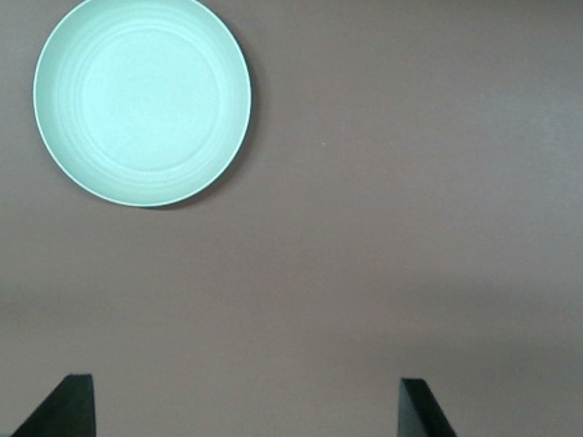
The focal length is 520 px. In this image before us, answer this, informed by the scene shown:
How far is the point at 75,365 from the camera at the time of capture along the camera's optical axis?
578 millimetres

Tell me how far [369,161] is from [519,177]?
0.537ft

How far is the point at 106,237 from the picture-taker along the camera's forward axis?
56.5 centimetres

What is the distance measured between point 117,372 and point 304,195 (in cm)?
28.7

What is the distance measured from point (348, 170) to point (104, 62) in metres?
0.285

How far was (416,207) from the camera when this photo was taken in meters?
0.563

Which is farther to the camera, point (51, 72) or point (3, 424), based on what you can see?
point (3, 424)

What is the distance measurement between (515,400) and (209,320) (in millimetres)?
351

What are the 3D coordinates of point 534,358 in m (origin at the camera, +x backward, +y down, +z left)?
(-0.578, 0.155, -0.269)

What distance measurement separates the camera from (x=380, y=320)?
1.881 ft

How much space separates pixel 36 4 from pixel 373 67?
14.51 inches

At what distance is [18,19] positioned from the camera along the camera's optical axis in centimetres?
54.4

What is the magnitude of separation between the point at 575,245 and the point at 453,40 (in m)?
0.260

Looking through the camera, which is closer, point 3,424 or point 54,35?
point 54,35

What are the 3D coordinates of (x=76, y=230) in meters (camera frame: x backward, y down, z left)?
(-0.565, 0.013, 0.236)

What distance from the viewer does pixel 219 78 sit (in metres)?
0.544

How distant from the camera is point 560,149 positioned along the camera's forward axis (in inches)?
21.97

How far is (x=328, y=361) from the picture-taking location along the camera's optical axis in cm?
57.7

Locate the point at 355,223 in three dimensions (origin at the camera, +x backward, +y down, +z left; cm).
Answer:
(-56.4, 0.6, -6.9)

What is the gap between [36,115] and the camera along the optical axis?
1.738ft
